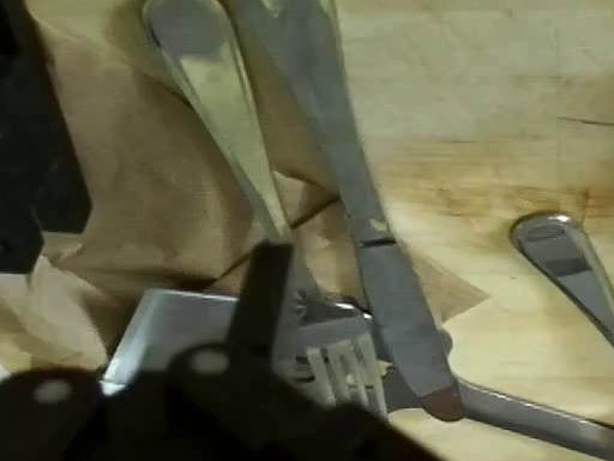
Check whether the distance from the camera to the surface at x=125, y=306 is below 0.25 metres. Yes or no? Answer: no
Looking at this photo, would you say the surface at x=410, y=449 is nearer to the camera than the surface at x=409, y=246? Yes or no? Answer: yes
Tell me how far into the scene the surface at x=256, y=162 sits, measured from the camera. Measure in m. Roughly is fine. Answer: The depth is 0.27 metres.
